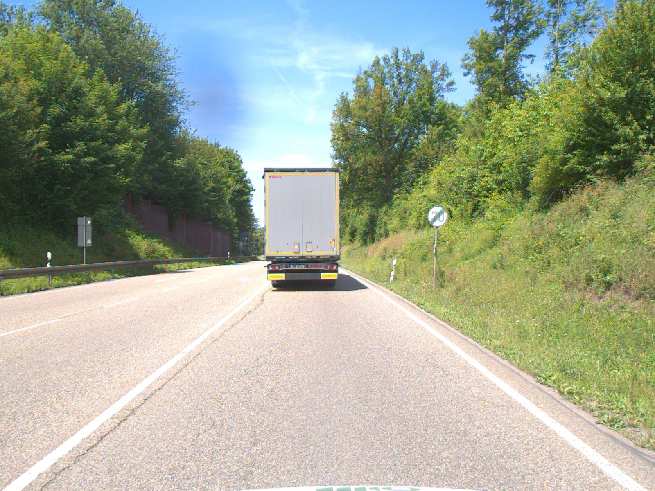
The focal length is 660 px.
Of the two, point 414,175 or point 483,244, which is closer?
point 483,244

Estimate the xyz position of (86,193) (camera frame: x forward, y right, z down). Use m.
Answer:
(35.82, -12.99, -2.69)

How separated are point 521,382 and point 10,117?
28.1 metres

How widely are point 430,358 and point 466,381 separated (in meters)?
1.53

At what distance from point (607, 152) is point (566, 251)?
328 cm

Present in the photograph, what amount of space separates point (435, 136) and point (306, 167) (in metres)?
38.0

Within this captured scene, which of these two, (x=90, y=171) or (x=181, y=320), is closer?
(x=181, y=320)

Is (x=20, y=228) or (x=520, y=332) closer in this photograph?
(x=520, y=332)

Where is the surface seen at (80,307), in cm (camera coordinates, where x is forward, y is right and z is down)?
(1770, -659, 156)

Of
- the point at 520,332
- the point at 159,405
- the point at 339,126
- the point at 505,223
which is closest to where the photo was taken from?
the point at 159,405

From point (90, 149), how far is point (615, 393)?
32.9 metres

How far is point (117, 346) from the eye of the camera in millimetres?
10362

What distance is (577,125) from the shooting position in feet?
56.7

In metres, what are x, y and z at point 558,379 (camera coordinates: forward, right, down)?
(7.42, 2.60, 1.44)

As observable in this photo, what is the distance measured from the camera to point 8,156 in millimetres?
28924

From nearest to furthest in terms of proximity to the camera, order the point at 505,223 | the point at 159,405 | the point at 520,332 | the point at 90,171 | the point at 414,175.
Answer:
1. the point at 159,405
2. the point at 520,332
3. the point at 505,223
4. the point at 90,171
5. the point at 414,175

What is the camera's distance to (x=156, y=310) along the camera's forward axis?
16.3 metres

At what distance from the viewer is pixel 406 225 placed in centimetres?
5108

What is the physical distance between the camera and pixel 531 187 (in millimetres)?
19765

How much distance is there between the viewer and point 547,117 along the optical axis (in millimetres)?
22282

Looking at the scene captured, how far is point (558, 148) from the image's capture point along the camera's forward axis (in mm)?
18308

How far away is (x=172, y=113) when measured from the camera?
62515 millimetres

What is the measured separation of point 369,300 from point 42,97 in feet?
76.7
